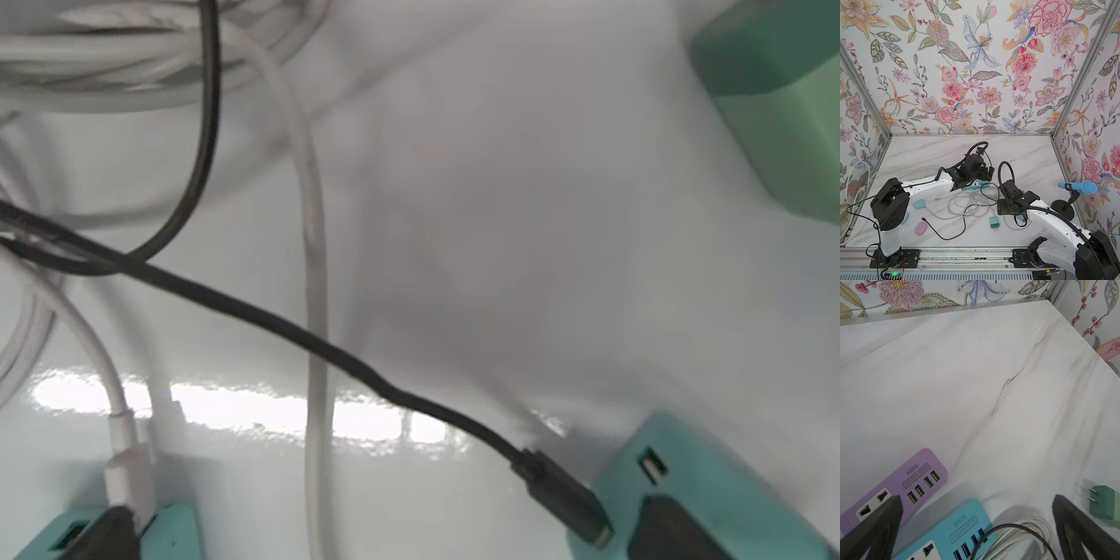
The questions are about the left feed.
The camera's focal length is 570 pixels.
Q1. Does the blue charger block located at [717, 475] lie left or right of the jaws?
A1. right

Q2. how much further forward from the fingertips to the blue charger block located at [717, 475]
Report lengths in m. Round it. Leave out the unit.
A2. 0.03

